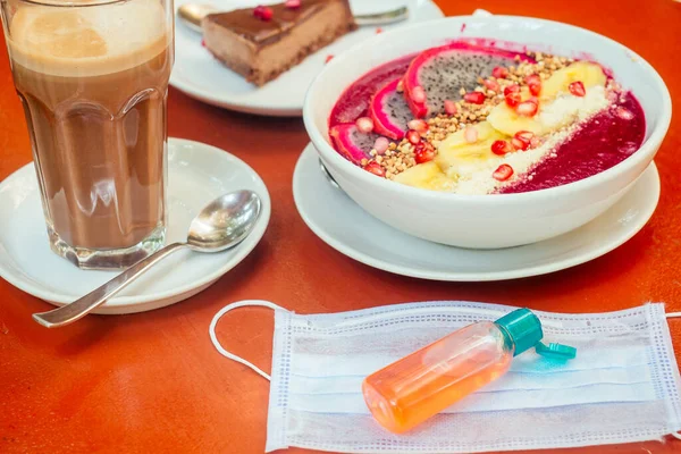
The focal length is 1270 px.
**length the smoothie bowl at (487, 128) please**
180mm

**length the white ceramic bowl at (497, 207) please**
161mm

**Say the depth of the white ceramic bowl at (497, 207).**
557mm

**Tell me how far into the scene the dragon fruit slice at (450, 74) sits, measured from the camera.**
677mm

